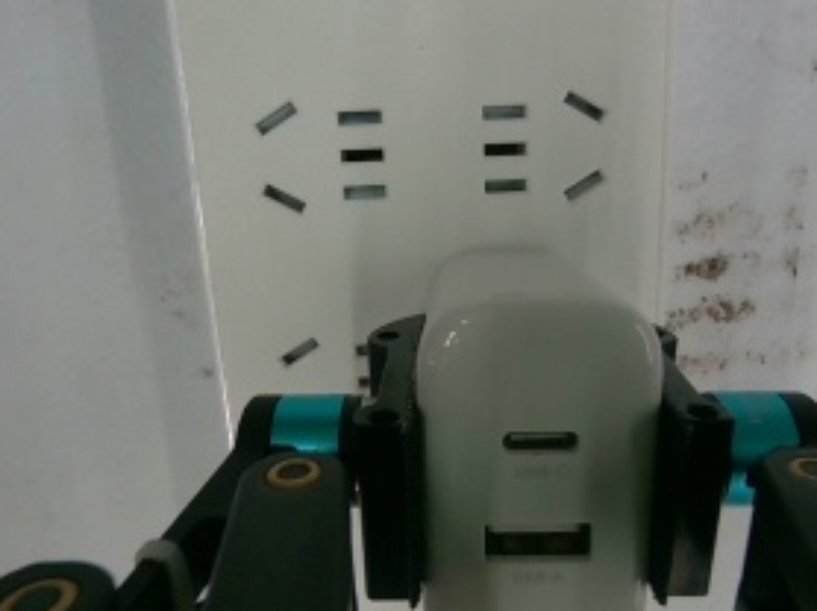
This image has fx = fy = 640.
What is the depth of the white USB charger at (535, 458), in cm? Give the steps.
Physical span ≈ 3.0 cm
Opposite edges: (424, 458), (653, 458)
Span in the image = 653 − 424 = 229 px
Distance = focal length × physical span ÷ span in the image = 640 × 3.0 ÷ 229 = 8.4 cm
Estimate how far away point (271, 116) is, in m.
0.110
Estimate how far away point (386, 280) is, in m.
0.119
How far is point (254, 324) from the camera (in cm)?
12.0
